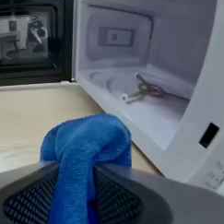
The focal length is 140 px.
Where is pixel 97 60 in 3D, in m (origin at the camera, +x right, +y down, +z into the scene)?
(-0.038, -0.145, 0.375)

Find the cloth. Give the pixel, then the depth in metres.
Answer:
(81, 180), 0.093 metres

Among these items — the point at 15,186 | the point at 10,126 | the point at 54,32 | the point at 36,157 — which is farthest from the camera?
the point at 54,32

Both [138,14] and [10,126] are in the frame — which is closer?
[10,126]

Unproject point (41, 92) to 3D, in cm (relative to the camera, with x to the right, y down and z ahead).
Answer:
(-18.2, -4.8, 32.5)

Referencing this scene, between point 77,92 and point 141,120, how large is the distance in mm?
200

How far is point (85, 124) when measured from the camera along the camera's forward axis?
11.1 centimetres

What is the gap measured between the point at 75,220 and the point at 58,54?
0.34m

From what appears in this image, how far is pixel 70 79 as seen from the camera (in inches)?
14.45

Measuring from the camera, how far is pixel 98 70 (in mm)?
378

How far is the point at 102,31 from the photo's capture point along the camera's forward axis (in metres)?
0.35

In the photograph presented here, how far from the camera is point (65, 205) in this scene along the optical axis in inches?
3.38

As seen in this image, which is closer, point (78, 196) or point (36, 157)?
point (78, 196)

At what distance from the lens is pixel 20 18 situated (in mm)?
230

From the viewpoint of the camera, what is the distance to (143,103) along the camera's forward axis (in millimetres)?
288

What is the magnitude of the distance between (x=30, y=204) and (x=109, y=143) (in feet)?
0.23

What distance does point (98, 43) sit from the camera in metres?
0.36

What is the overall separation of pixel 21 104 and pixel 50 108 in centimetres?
7.0
